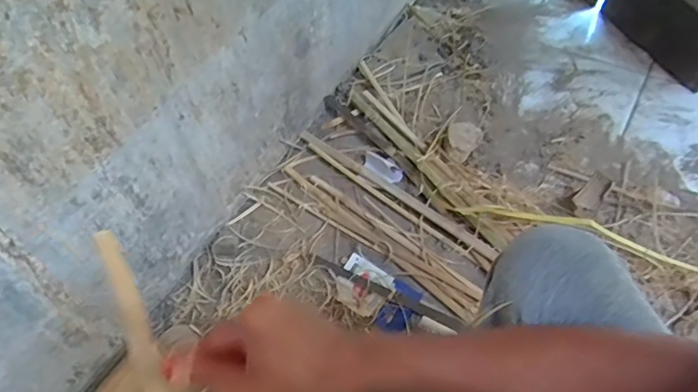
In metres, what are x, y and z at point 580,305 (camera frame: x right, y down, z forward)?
(0.178, 0.085, 0.406)

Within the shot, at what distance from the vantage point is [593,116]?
3.708 feet

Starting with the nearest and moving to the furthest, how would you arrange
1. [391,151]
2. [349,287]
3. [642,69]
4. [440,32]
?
1. [349,287]
2. [391,151]
3. [642,69]
4. [440,32]

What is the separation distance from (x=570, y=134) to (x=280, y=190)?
610 mm

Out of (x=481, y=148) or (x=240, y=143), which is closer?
(x=240, y=143)

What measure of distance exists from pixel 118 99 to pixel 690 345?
2.239ft

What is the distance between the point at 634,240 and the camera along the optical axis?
92.8 centimetres

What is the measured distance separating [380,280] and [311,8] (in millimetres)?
533

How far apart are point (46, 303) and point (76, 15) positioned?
0.389 metres

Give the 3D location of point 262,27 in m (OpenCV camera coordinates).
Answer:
(-0.148, -0.289, 0.904)

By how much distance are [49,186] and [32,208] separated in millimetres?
33

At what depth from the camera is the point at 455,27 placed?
1.327m

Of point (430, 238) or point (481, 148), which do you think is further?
point (481, 148)

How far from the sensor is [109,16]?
25.31 inches

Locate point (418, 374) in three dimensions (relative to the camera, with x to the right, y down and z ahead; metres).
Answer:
(0.050, 0.128, 0.377)

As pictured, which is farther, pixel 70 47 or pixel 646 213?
pixel 646 213

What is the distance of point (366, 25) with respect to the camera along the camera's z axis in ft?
4.002

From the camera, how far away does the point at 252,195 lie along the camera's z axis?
105.4 cm

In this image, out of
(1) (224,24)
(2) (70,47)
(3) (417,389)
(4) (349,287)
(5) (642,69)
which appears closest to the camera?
(3) (417,389)

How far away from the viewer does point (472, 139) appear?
105.5 cm

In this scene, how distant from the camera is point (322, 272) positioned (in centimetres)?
94.4

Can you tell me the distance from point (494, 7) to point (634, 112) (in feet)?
1.531

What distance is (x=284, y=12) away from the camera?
37.16 inches
